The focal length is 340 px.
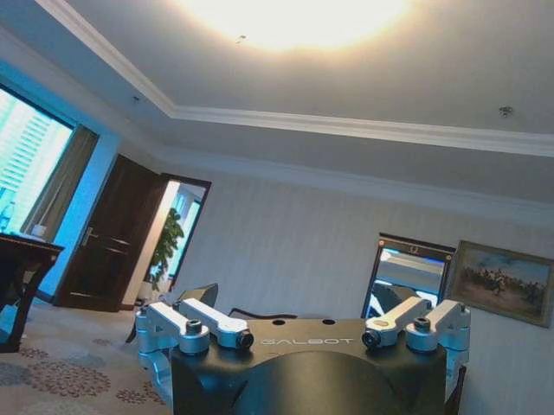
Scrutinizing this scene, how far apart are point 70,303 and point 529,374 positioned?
4798 mm

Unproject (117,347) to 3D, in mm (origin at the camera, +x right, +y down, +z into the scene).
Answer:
(-1540, 1308, 3261)

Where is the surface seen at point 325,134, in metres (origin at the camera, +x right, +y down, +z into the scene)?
(0.451, -0.716, 3.155)

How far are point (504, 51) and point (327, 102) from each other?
1.31 metres

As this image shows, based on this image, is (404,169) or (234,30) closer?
(234,30)

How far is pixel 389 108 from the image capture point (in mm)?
2683

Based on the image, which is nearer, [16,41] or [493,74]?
[493,74]

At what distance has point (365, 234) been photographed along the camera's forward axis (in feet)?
12.08

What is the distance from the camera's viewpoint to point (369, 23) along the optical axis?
6.412 ft

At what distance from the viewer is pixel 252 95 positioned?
3.13 metres

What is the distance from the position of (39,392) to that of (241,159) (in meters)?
3.25

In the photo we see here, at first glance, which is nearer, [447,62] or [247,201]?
[447,62]

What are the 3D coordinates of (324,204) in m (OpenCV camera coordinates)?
(0.545, -0.084, 3.966)

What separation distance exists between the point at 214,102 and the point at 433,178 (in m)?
2.34

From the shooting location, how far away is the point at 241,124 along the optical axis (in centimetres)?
350.5

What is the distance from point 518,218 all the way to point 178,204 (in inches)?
160.59

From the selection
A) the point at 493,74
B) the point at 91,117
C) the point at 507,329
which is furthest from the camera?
the point at 91,117

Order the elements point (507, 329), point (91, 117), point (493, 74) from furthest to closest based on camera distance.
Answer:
point (91, 117), point (507, 329), point (493, 74)

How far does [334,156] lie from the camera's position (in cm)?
357.7

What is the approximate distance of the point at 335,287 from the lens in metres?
3.63

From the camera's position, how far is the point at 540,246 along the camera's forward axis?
307.8 cm

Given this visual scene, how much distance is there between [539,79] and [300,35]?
1446mm

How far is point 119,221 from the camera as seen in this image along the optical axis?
14.786 ft
